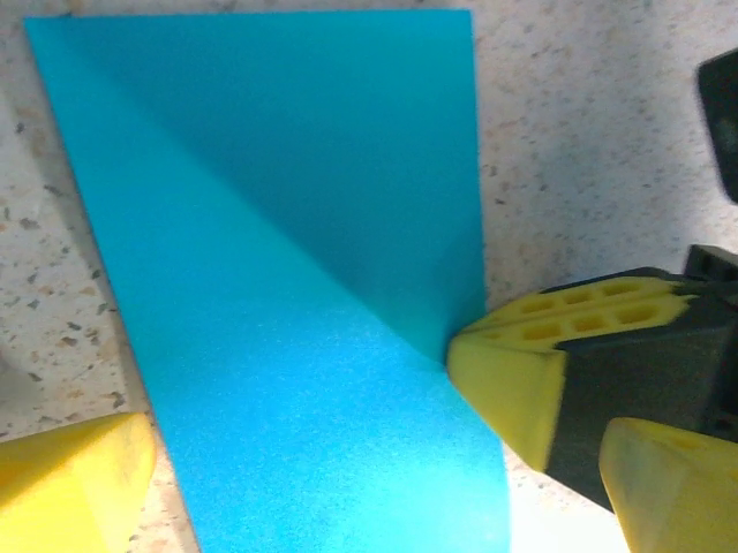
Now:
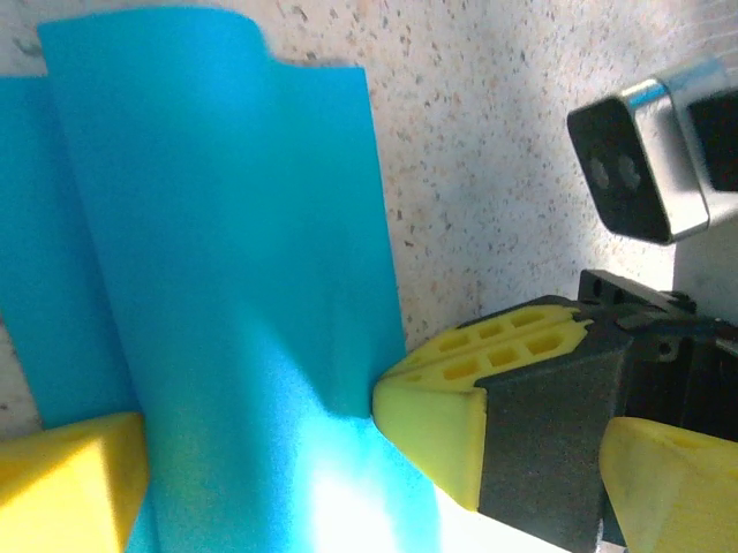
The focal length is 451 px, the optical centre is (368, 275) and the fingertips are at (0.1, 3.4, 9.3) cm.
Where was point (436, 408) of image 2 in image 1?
[511, 366]
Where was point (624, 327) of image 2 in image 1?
[731, 305]
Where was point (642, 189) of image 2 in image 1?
out of view
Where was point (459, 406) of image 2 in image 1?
[536, 366]
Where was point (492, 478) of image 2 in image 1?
[564, 441]
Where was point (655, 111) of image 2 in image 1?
out of view
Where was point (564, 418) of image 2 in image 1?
[650, 390]
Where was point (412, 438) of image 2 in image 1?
[484, 393]
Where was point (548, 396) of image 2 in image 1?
[635, 366]
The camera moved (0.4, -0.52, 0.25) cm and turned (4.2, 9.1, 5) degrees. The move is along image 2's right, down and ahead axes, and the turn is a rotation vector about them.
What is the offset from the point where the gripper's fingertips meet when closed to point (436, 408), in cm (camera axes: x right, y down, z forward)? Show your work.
Match in image 1: (511, 366)
Lens distortion: small
Corrected for the turn = (511, 366) rotated by (-4.2, -9.1, -5) degrees = (446, 387)
Parallax in y = 387 - 408 = -21 px
Pixels from centre = 387 - 275 = 112 px
Depth = (focal length · move down - pixels from centre · move ahead) / parallax = (451 · (-0.52) - 112 · 0.25) / (-21) = (-234.52 - 28) / (-21) = -262.52 / (-21) = 12.5 cm
Right of the camera = (x - centre x) · depth / focal length = (436 - 368) · 12.5 / 451 = 1.9 cm
Down from the camera = (y - centre y) · depth / focal length = (408 - 275) · 12.5 / 451 = 3.7 cm
From the fingertips = (right, down, depth) - fingertips = (1.9, 3.7, 12.5) - (0.1, 3.4, 9.3) = (1.8, 0.3, 3.2) cm
Between the fingers? no
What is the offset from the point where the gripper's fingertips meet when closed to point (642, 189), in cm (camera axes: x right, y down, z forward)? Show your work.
Match in image 1: out of view, so can't triangulate
Depth by eye ≈ 11.5 cm
Right of the camera = (x - centre x) · depth / focal length = (642 - 368) · 11.5 / 451 = 7.0 cm
Down from the camera = (y - centre y) · depth / focal length = (189 - 275) · 11.5 / 451 = -2.2 cm
From the fingertips = (right, down, depth) - fingertips = (7.0, -2.2, 11.5) - (0.1, 3.4, 9.3) = (6.9, -5.6, 2.2) cm
Between the fingers? no
